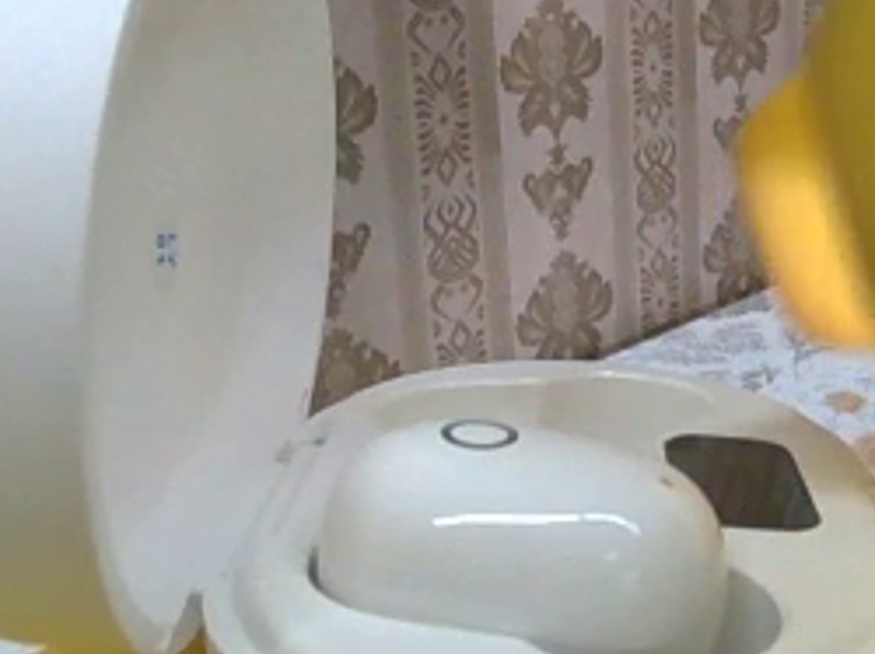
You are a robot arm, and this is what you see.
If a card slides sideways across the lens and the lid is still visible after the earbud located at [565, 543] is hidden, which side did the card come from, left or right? right
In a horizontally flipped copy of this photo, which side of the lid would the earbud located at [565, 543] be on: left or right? left
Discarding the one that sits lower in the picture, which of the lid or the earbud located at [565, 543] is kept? the lid
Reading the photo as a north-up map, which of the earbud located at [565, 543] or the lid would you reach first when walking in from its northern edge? the lid
